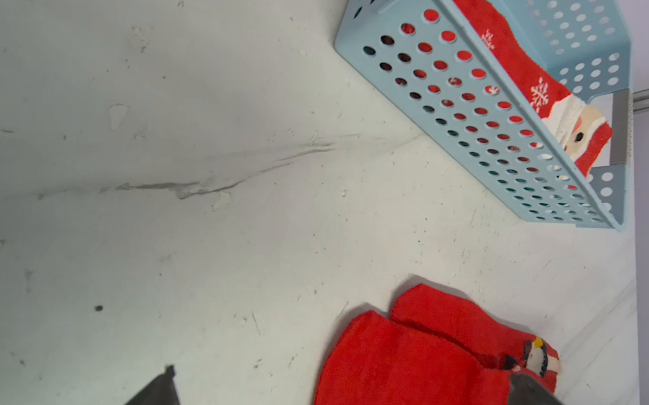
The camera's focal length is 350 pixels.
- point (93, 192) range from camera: 14.9cm
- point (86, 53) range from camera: 15.2cm
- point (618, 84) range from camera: 33.4cm
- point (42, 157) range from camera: 14.1cm
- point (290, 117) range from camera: 20.4cm
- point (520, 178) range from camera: 27.1cm
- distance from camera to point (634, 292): 54.7cm
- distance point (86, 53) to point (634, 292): 75.4cm
